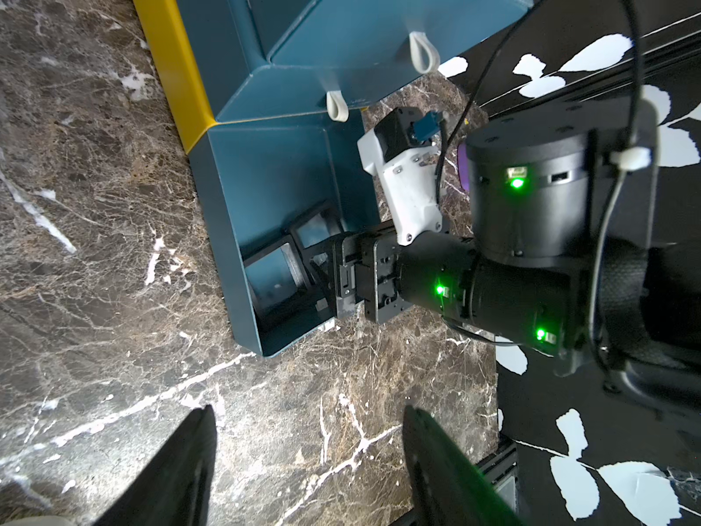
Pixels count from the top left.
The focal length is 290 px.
The Euclidean distance from the surface at column 324, row 305 to the surface at column 37, row 405 measures 8.9 in.
For the surface at column 309, row 196 versus the surface at column 37, row 405, closer to the camera is the surface at column 37, row 405.
The estimated depth of the surface at column 555, row 486 from the camera is 27.0 in.
The surface at column 555, row 486 and the surface at column 309, row 196 are 30.4 in apart.
Measured from the camera, the closer of the surface at column 348, row 328 and the surface at column 588, row 249 is the surface at column 588, row 249.
Between the surface at column 588, row 249 and the surface at column 348, row 328, the distance is 11.0 in.
The photo places the surface at column 324, row 305 at a depth of 11.6 in.
